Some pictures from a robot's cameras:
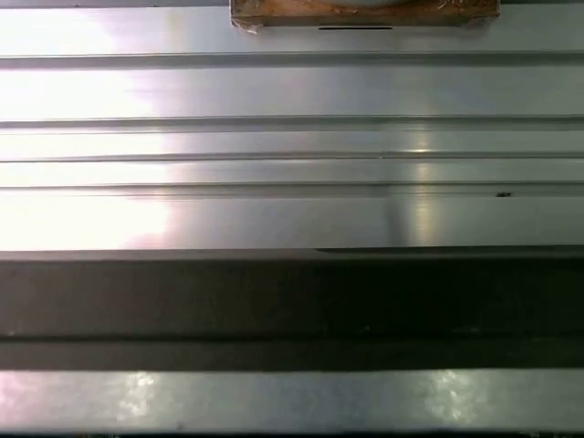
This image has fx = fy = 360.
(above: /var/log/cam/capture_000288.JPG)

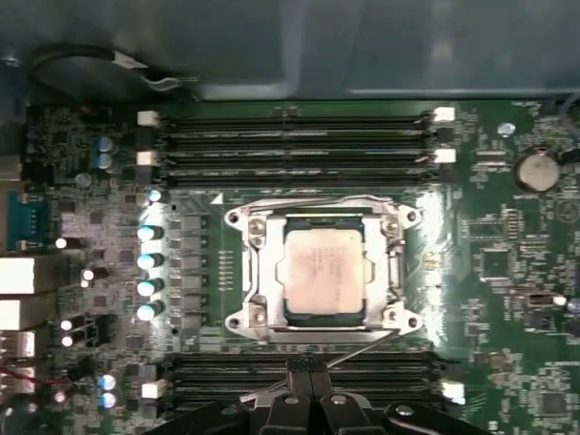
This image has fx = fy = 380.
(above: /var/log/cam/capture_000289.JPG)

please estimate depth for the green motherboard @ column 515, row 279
20.1 centimetres

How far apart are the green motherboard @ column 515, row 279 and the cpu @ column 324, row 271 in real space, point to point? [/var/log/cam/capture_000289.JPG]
10.3 centimetres

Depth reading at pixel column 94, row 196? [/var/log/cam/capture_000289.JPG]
20.2 centimetres

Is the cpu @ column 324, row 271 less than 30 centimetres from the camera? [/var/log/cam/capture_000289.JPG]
yep

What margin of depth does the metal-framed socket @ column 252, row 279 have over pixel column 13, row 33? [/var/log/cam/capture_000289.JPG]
6.0 centimetres

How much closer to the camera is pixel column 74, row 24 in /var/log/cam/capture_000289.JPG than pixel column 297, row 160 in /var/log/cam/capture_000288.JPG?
9.1 centimetres

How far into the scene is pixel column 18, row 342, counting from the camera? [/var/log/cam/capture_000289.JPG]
18.3 centimetres

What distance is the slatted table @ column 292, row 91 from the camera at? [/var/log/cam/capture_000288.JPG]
21.9 centimetres

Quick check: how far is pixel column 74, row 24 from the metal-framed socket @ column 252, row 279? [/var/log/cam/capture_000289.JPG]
13.2 centimetres

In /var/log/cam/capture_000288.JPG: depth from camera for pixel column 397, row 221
22.3 centimetres

